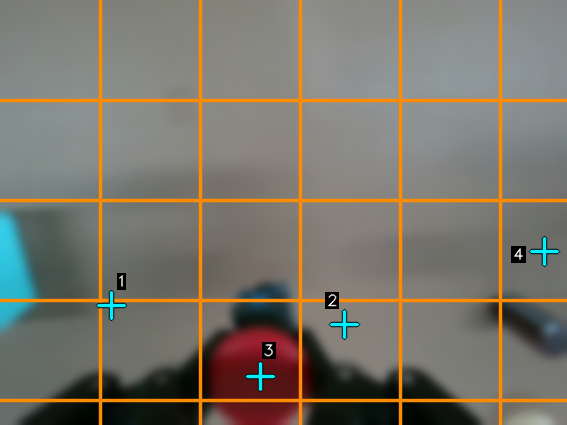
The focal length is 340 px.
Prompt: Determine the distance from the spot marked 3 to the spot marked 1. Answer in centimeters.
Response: Approximately 26.5cm

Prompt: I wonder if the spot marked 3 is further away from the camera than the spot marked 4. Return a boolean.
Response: False

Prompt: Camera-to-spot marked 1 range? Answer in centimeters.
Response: Approximately 33.4cm

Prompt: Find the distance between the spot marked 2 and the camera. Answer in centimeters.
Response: Approximately 33.2cm

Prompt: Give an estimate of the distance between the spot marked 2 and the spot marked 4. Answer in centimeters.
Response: Approximately 19.5cm

